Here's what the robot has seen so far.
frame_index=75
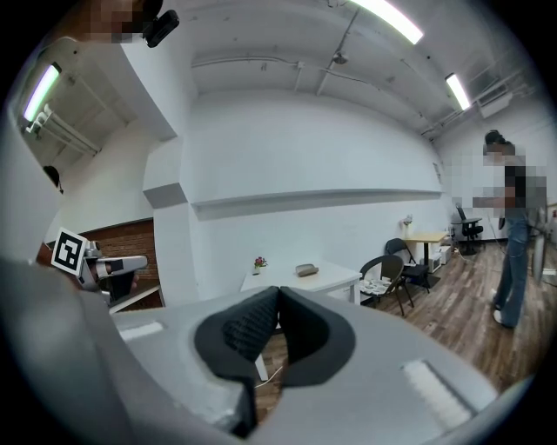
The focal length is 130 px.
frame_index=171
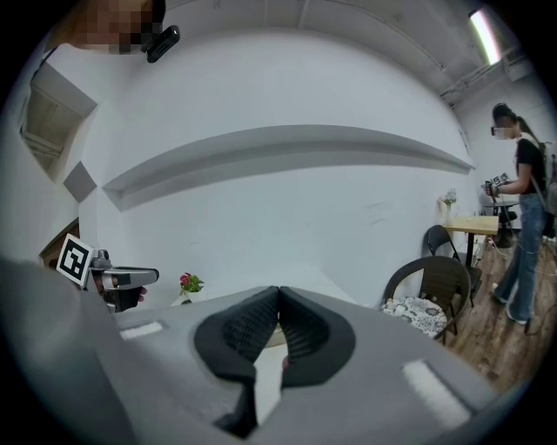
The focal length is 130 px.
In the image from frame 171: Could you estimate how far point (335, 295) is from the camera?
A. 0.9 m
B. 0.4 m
B. 0.4 m
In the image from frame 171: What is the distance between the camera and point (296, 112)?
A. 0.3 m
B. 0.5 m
B. 0.5 m
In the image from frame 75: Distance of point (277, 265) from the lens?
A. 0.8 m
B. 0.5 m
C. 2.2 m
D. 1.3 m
D. 1.3 m
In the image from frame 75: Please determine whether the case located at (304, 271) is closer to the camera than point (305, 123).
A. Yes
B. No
A. Yes
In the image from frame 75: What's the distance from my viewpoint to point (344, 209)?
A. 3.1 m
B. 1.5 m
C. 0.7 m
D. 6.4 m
B. 1.5 m
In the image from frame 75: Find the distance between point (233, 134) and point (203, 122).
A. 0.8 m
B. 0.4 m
B. 0.4 m
